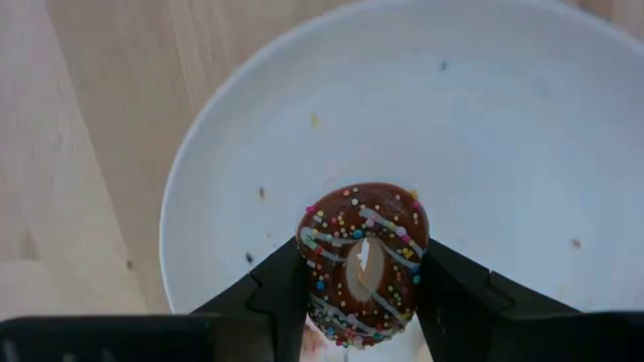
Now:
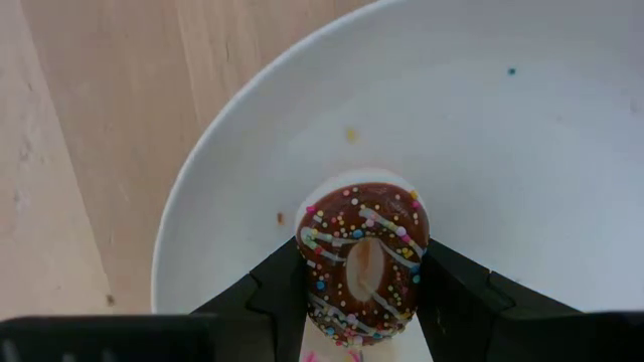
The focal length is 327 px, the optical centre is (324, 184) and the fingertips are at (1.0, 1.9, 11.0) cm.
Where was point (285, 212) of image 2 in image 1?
[266, 187]
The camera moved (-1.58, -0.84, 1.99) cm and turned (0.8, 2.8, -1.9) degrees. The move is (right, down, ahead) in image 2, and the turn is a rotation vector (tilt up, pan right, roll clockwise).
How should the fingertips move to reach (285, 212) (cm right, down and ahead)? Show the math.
Same point in image 1: (266, 187)
Lens distortion: small
Without the rotation = (266, 187) rotated by (-0.8, -2.8, 1.9) degrees = (249, 189)
Shift in x = 249 - 285 = -36 px
Pixels from centre = 249 - 324 = -75 px
Depth = (focal length × move right - pixels from centre × move ahead) / shift = (327 × (-1.58) - (-75) × 1.99) / (-36) = (-516.66 - (-149.25)) / (-36) = -367.41 / (-36) = 10.2 cm
Right of the camera = (x - centre x) × depth / focal length = (285 - 324) × 10.2 / 327 = -1.2 cm
Down from the camera = (y - centre y) × depth / focal length = (212 - 184) × 10.2 / 327 = 0.9 cm
Offset = (right, down, depth) - fingertips = (-1.2, 0.9, 10.2) - (1.0, 1.9, 11.0) = (-2.2, -1.0, -0.8) cm
If I closed now, would that point be between the fingertips? maybe
